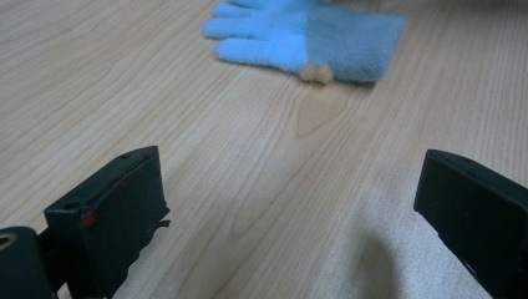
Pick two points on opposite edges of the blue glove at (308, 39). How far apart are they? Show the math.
Physical size ≈ 12.5 cm
Opposite edges: (208, 20), (393, 55)
Apparent size = sqrt((393 - 208)^2 + (55 - 20)^2) = 188 px
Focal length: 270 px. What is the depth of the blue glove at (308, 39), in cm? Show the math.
Distance from the camera = focal length * physical size / apparent size = 270 * 12.5 / 188 = 18.0 cm
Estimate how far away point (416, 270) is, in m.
0.101
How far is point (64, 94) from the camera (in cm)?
16.1
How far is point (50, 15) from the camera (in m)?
0.214
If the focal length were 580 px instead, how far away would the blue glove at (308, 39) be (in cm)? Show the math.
Distance from the camera = focal length * physical size / apparent size = 580 * 12.5 / 188 = 38.6 cm
